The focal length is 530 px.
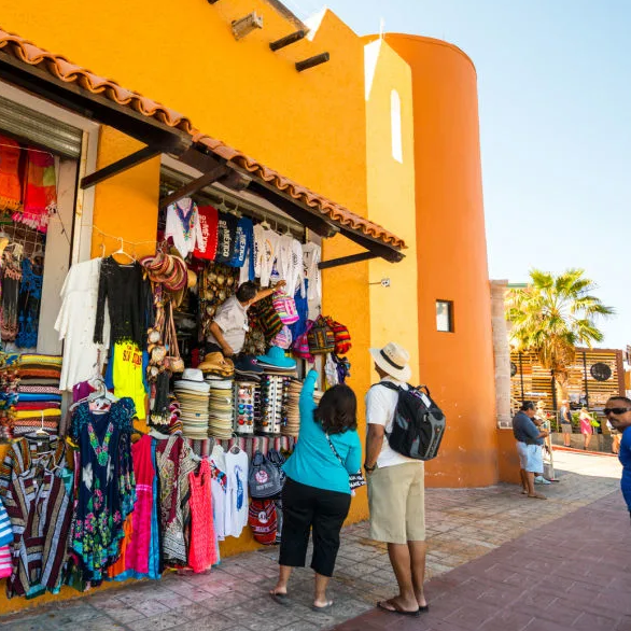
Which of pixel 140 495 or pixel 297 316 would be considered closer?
pixel 140 495

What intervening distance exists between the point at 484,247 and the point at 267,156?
7.98m

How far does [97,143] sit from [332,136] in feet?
13.9

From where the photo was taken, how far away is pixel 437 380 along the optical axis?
11.8 meters

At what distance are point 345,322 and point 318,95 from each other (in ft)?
11.6

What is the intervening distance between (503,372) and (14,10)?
12.3 metres

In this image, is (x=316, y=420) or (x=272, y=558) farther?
(x=272, y=558)

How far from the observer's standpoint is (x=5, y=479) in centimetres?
401

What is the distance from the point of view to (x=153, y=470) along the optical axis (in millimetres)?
4805

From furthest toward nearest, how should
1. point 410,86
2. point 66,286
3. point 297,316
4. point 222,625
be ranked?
point 410,86
point 297,316
point 66,286
point 222,625

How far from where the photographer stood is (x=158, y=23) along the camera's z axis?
581 cm

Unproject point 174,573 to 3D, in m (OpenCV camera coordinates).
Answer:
(-1.35, 2.47, 5.08)

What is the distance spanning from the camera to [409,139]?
10711mm

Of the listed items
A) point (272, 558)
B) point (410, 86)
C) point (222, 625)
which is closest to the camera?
point (222, 625)

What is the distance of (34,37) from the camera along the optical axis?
471 centimetres

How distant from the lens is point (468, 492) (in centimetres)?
1101

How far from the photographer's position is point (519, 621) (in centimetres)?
434

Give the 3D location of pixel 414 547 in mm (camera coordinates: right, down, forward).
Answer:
(813, 1913, 4374)

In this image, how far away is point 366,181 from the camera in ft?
29.7

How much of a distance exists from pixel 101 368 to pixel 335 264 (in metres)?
3.71

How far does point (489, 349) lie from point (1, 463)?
1125 centimetres

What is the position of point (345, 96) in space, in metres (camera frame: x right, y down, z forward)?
(0.49, -3.65, 8.81)

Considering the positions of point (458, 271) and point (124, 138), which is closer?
point (124, 138)
